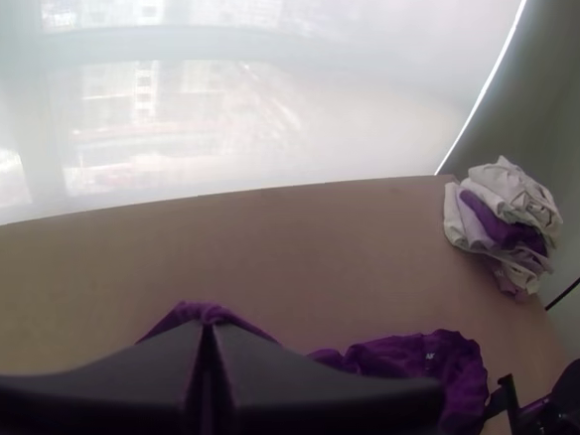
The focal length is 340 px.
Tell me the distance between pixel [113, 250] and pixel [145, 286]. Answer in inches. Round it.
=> approx 3 in
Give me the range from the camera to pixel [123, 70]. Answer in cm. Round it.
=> Around 55 cm.
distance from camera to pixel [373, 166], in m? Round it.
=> Roughly 1.10 m.
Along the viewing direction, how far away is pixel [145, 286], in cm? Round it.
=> Its depth is about 41 cm.
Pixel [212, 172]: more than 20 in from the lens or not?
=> yes
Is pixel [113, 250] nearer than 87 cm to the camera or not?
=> yes
